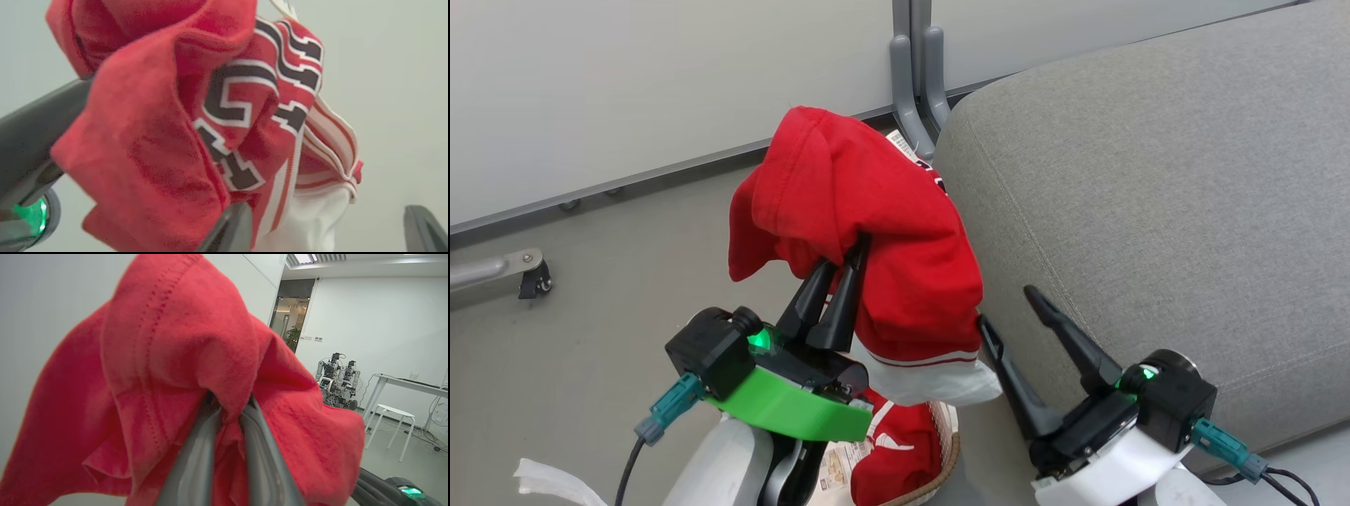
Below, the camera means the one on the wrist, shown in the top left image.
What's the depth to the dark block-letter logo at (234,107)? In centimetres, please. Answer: 13.0 cm or so.
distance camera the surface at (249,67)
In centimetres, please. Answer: It's about 13.2 cm away.
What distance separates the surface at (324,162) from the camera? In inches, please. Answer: Its depth is about 6.5 in.
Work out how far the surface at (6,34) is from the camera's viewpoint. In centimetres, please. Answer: Approximately 88.5 cm.
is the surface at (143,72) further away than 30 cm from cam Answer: No.
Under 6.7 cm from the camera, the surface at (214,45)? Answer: No.
